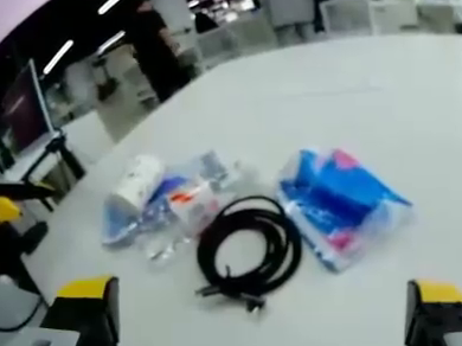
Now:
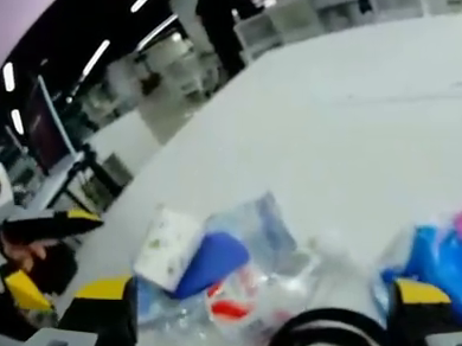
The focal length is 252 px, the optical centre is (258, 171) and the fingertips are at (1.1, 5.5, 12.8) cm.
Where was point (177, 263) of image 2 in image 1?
[145, 189]
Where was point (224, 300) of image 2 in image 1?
[179, 192]
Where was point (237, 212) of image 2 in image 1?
[188, 163]
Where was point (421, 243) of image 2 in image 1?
[304, 162]
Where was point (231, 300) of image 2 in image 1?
[183, 192]
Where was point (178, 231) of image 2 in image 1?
[147, 167]
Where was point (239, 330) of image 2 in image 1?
[187, 211]
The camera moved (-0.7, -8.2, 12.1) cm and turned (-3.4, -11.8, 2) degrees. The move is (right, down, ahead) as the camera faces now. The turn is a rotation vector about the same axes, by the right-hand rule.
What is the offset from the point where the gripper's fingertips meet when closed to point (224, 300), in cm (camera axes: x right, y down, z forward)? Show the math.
Match in image 1: (179, 192)
Lens distortion: too large to triangulate
Depth ≈ 16.2 cm
Right of the camera ≈ -2.4 cm
Down from the camera ≈ 9.2 cm
From the fingertips = (right, down, depth) − fingertips = (-2.4, 9.2, 16.2) − (1.1, 5.5, 12.8) = (-3.5, 3.7, 3.4) cm
If I closed now, would that point be between the fingertips? no
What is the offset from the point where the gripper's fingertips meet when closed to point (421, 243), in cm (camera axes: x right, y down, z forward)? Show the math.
Match in image 1: (304, 162)
Lens distortion: too large to triangulate
Depth ≈ 14.5 cm
Right of the camera ≈ 11.4 cm
Down from the camera ≈ 5.1 cm
From the fingertips = (right, down, depth) − fingertips = (11.4, 5.1, 14.5) − (1.1, 5.5, 12.8) = (10.3, -0.4, 1.7) cm
If I closed now, would that point be between the fingertips? no
